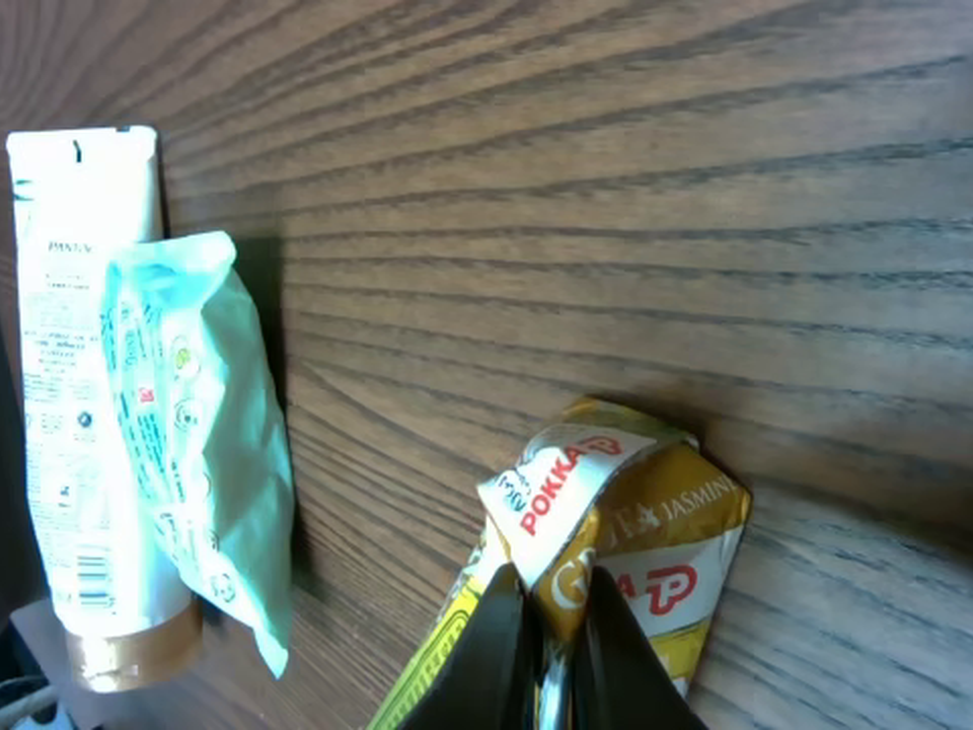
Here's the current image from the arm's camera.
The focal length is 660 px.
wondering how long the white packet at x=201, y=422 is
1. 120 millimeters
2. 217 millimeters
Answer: 1.
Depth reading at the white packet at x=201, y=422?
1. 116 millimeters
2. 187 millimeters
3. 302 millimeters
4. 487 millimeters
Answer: 2.
